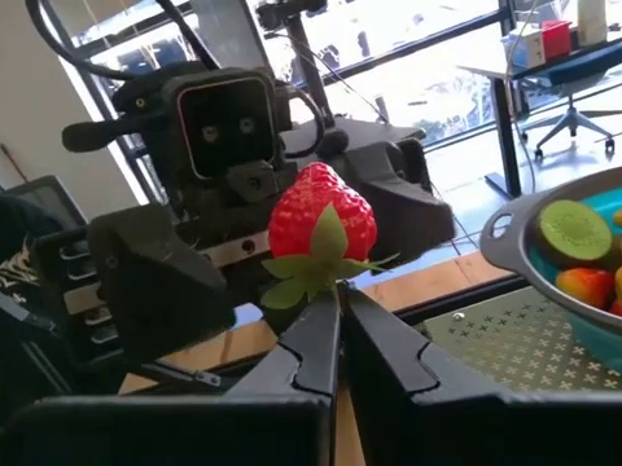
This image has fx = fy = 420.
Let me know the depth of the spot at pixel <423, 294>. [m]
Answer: 0.640 meters
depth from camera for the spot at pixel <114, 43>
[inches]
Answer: 122.4 inches
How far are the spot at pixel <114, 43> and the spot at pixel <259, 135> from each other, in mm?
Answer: 3521 millimeters
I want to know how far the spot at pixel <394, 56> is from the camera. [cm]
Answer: 328.3 centimeters
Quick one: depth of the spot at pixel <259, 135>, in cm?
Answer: 20.9 centimeters
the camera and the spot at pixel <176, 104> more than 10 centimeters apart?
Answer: yes
